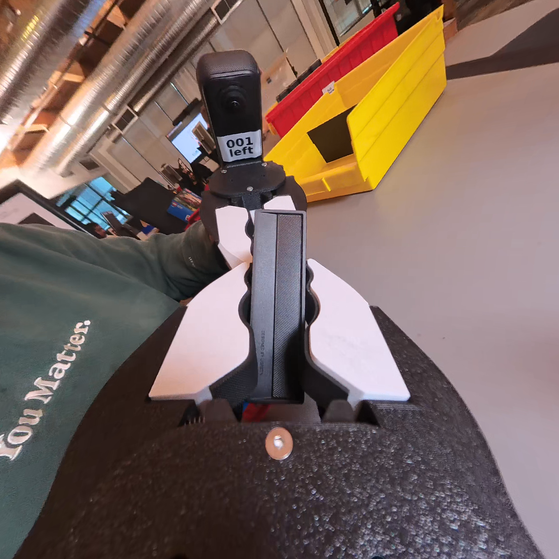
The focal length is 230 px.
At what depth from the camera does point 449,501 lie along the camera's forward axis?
0.042 m

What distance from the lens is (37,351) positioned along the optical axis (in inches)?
7.83

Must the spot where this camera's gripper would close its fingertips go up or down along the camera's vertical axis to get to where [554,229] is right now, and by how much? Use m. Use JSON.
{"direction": "up", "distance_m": 0.026}

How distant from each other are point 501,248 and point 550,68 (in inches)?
11.22

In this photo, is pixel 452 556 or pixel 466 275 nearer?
pixel 452 556

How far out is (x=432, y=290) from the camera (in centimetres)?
18.4

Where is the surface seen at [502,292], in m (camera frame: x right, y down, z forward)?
(0.147, 0.008, 0.154)

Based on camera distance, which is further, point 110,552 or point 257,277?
point 257,277

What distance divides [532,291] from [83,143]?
21.694 feet

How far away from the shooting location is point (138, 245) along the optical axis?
0.383 meters

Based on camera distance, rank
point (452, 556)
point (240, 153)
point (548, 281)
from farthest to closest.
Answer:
point (240, 153), point (548, 281), point (452, 556)

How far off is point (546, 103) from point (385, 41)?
60.0 cm

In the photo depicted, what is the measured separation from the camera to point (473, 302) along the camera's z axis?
0.160m

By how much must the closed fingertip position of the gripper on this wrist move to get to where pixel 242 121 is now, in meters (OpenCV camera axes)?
(-0.031, -0.122, 0.050)

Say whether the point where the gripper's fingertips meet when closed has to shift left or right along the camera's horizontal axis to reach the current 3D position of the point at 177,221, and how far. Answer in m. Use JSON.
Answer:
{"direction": "left", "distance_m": 0.506}

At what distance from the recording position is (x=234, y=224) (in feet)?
0.623

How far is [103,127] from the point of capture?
486.7 cm

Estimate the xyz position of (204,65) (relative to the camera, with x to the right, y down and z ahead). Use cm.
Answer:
(-5.1, -14.6, 16.0)

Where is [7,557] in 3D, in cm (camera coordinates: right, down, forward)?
(-14.5, 14.8, 12.5)

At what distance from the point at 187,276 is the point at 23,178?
6.035m

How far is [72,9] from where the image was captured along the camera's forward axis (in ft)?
7.756

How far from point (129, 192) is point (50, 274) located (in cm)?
104.5

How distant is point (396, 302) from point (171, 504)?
7.65 inches

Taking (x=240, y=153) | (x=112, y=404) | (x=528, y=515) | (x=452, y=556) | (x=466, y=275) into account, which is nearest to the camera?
(x=452, y=556)

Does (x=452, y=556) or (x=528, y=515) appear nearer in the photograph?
(x=452, y=556)

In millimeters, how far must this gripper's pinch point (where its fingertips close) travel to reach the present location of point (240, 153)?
142

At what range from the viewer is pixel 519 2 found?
7.902 feet
